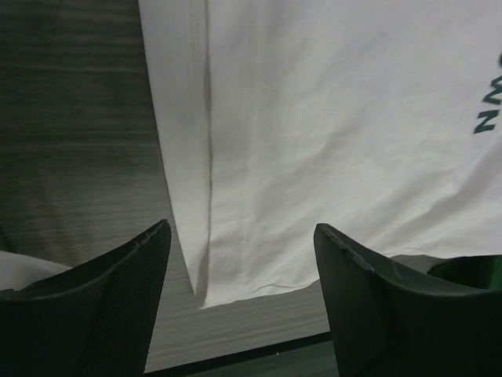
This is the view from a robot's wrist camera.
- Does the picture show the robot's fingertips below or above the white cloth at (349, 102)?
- The robot's fingertips appear below the white cloth at (349, 102) in the picture.
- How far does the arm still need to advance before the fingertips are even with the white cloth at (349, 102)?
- 7.8 cm along the approach axis.
